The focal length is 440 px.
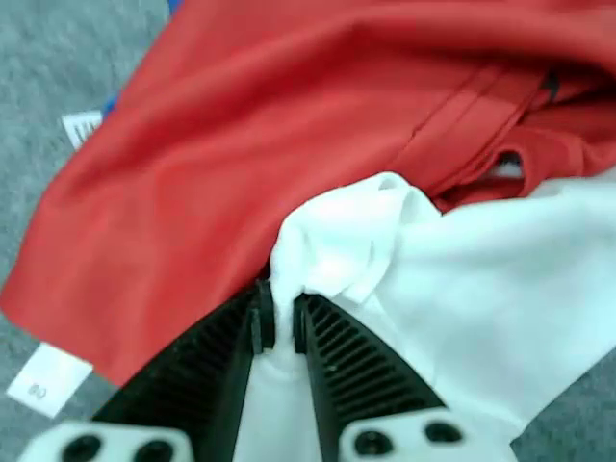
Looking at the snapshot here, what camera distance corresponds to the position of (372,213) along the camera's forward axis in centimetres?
13.5

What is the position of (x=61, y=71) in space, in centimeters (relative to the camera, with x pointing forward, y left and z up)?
(17.9, 9.6, 6.3)

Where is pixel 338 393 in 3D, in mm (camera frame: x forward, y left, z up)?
(88, -8, -33)

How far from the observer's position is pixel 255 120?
148mm

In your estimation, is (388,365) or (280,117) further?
(280,117)

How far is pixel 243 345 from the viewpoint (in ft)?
0.35

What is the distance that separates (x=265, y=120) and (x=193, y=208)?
38 millimetres

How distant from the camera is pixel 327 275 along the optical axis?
13.7 cm

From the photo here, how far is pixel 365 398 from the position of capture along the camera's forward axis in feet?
0.28

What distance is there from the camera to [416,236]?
0.456ft

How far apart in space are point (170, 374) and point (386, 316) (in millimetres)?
76

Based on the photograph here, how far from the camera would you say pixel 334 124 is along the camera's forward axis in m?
0.15

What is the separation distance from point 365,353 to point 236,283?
6.0 cm

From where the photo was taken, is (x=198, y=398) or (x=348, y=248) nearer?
(x=198, y=398)

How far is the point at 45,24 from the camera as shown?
7.01 inches
